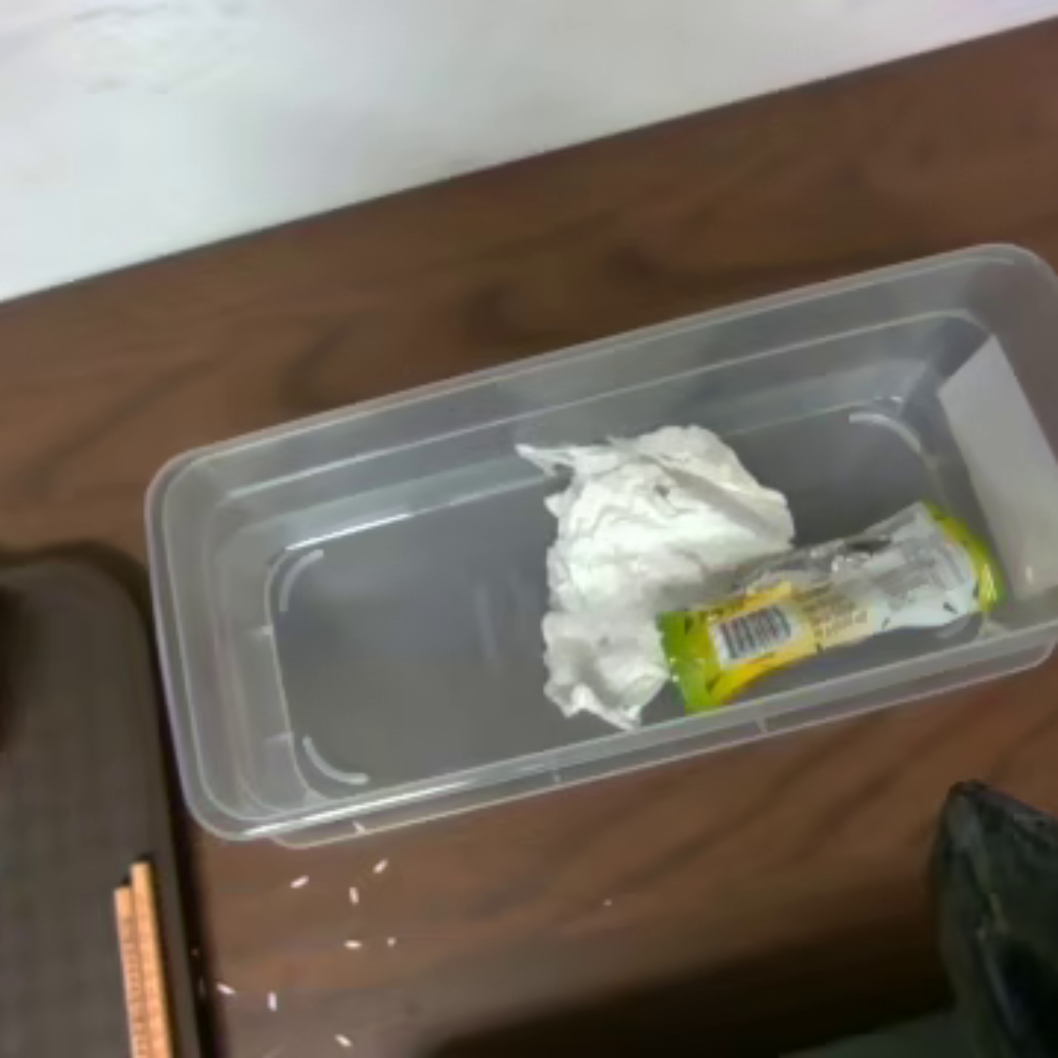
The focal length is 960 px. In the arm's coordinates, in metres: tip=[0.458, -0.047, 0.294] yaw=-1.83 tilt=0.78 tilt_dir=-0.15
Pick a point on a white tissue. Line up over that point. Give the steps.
White tissue: pixel (668, 515)
Spot straight below the gripper: (531, 874)
Gap right in the picture: about 0.060 m
Gap up in the picture: about 0.134 m
Picture right, in the arm's axes = (cos(yaw), sin(yaw)) = (cos(-1.83), sin(-1.83)) = (-0.256, -0.967)
Picture up, in the arm's axes = (-sin(yaw), cos(yaw)) = (0.967, -0.256)
Move = gap right * picture right + gap up * picture up = 0.060 * (-0.256, -0.967) + 0.134 * (0.967, -0.256) = (0.114, -0.092) m
Target = tip + move = (0.458, -0.047) + (0.114, -0.092) = (0.572, -0.139) m
Length of the move = sqrt(0.114^2 + (-0.092)^2) = 0.146 m
Lined up before moving (within 0.02 m)? 0.146 >= 0.02, so no
